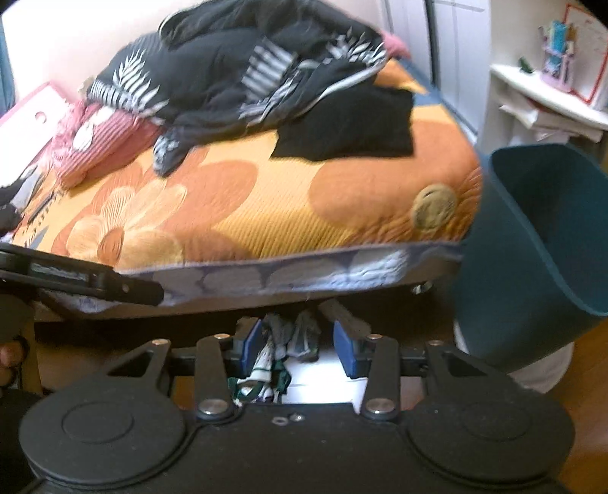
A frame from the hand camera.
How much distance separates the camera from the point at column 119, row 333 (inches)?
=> 30.7
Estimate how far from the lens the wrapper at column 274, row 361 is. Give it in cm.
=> 59.7
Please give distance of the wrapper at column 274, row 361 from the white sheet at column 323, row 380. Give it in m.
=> 0.117
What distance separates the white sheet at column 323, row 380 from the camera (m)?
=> 0.578
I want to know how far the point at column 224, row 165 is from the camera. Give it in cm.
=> 44.6
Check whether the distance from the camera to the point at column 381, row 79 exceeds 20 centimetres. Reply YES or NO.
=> YES.
